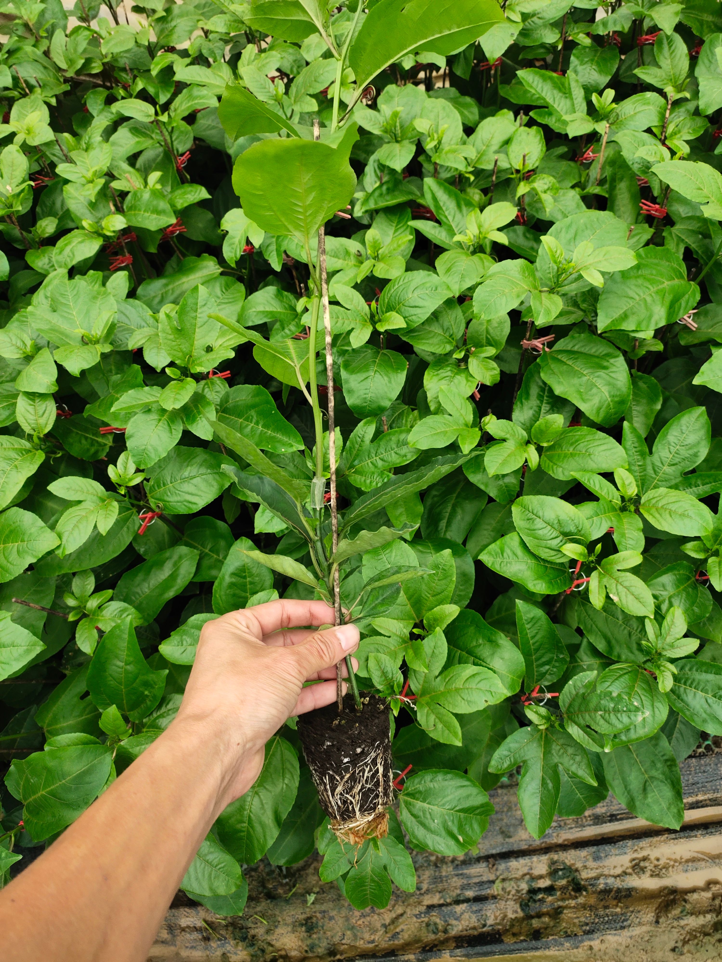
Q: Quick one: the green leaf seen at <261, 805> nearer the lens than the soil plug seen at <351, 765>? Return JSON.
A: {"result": false}
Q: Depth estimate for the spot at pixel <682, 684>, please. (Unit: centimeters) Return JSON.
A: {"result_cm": 48.7}
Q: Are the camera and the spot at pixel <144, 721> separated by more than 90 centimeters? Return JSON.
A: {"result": false}
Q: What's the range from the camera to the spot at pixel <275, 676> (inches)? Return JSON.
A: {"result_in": 16.6}
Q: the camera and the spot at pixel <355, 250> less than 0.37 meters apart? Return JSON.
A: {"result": false}
